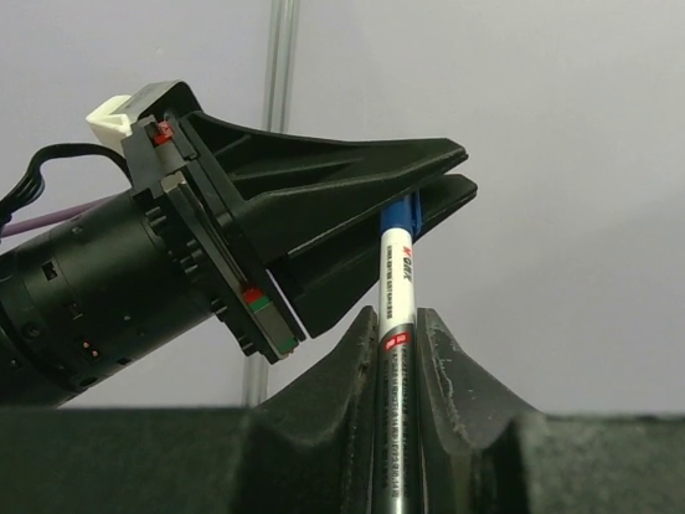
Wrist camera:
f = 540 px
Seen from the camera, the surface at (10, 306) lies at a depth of 7 in.
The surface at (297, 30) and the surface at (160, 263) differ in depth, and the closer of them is the surface at (160, 263).
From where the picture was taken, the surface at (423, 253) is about 31 in away.
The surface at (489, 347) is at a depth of 30 in.
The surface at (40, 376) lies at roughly 7 in from the camera.
